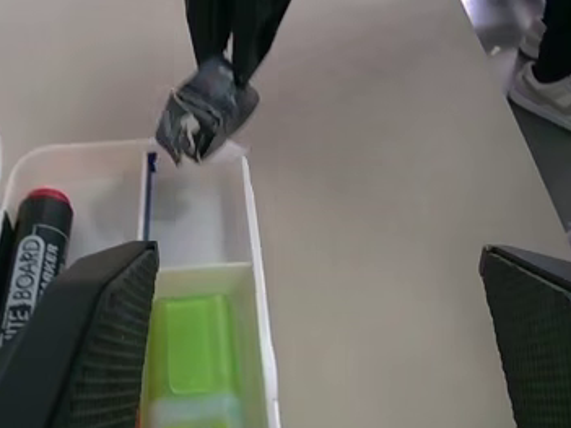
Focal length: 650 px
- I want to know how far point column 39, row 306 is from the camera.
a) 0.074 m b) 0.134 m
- a)
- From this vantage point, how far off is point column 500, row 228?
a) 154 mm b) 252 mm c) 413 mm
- b)
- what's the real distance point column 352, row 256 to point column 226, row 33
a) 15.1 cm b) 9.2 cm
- b)
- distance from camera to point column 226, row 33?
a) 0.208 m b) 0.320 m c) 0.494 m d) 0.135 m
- a)
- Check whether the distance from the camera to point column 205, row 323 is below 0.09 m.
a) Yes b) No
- b)
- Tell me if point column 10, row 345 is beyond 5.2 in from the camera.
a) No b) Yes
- a)
